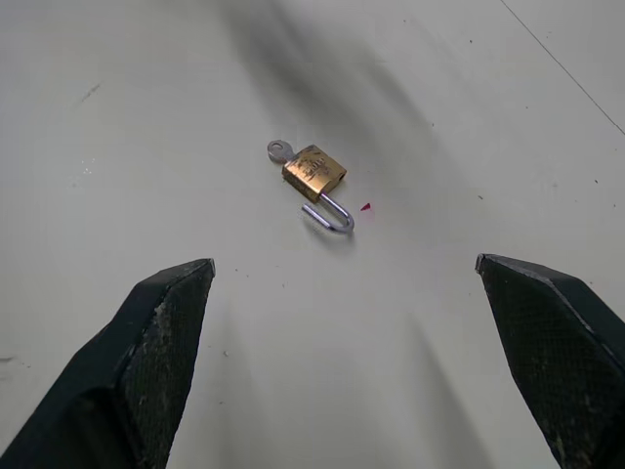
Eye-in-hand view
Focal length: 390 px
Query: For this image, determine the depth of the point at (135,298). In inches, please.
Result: Approximately 2.9 inches
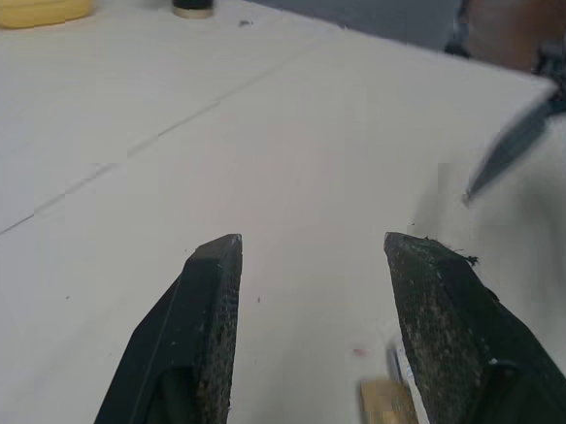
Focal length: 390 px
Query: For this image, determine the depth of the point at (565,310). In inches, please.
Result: Approximately 9.5 inches
